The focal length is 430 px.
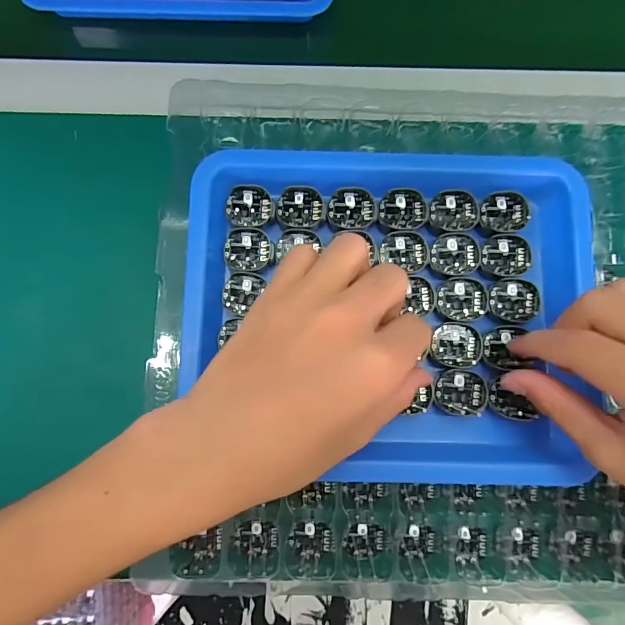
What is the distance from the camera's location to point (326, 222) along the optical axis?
0.25 meters

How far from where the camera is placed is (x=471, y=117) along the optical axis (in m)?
0.28

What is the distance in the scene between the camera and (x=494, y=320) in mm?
246

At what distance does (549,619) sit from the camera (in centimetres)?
33.6

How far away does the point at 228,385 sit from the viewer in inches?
6.62

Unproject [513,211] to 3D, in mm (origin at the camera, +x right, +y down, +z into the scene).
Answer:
(118, -59, 255)

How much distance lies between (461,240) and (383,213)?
0.05m

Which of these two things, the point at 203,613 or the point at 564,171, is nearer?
the point at 564,171

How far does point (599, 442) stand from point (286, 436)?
0.452ft

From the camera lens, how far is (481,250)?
9.89 inches

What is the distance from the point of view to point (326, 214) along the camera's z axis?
0.831ft

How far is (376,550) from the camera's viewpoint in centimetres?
25.6

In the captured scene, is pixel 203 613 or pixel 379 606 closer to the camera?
pixel 203 613

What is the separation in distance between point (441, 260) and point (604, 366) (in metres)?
0.10

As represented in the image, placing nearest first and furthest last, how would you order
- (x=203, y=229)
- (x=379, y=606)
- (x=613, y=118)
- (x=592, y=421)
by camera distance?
(x=592, y=421), (x=203, y=229), (x=613, y=118), (x=379, y=606)

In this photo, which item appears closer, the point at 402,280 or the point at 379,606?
the point at 402,280

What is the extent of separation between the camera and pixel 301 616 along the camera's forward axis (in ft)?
1.02

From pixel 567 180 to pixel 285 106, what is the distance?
0.17m

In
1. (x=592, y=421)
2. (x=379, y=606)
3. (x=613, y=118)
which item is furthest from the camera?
(x=379, y=606)

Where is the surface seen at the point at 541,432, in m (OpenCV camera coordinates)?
(0.122, 0.063, 0.231)

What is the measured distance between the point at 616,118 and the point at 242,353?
0.28 metres

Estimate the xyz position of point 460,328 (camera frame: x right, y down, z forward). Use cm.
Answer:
(8.3, 0.9, 24.5)

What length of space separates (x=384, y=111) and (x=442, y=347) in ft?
0.50
